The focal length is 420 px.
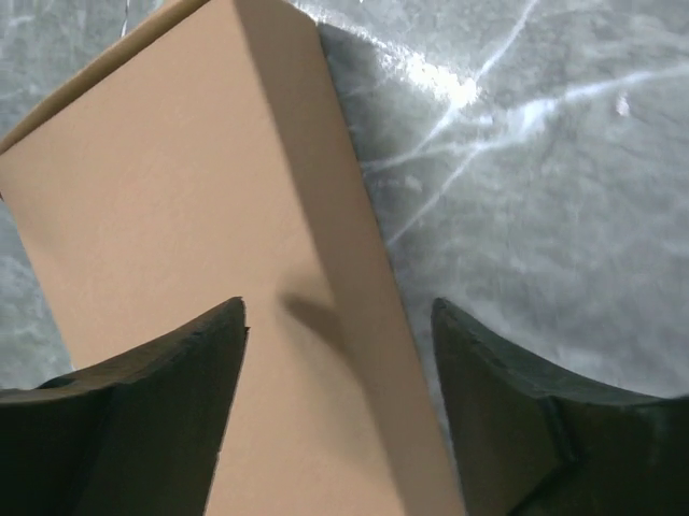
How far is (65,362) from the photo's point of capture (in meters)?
0.37

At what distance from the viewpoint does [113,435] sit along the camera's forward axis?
6.8 cm

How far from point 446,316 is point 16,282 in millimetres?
405

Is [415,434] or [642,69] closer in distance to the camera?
[642,69]

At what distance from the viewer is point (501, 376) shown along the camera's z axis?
0.08m

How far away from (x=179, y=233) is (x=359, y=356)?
0.293ft

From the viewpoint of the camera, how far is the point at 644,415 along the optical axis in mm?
43

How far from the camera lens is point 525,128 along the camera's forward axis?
16.9cm

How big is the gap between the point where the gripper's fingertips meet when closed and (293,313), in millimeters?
21

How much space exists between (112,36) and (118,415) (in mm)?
265

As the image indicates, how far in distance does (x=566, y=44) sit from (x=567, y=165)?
4.4cm

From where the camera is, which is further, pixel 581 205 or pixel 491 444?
pixel 581 205

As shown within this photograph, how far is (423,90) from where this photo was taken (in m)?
0.18

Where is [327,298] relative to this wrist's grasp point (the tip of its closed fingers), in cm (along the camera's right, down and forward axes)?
(-0.4, -0.3, 0.4)

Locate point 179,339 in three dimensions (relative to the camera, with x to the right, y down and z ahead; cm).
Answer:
(-4.2, 2.0, 10.3)

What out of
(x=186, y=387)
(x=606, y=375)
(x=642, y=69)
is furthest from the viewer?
(x=606, y=375)

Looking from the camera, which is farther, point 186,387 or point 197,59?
point 197,59

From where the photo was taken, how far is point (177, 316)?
0.614 ft

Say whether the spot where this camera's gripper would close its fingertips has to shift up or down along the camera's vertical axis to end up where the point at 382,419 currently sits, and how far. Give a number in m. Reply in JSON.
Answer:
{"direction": "down", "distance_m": 0.045}

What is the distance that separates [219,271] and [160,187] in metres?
0.04

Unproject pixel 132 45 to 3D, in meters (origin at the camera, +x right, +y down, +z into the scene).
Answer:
(-0.087, -0.083, 0.165)

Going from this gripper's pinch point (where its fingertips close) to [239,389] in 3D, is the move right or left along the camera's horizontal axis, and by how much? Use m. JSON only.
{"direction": "left", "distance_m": 0.043}

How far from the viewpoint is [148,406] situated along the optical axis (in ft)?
0.26

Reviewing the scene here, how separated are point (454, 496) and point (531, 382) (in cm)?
17.1

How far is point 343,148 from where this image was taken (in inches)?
7.52

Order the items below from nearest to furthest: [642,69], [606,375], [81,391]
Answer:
[81,391], [642,69], [606,375]

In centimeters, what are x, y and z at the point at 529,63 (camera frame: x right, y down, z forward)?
(6.8, -7.4, 16.3)
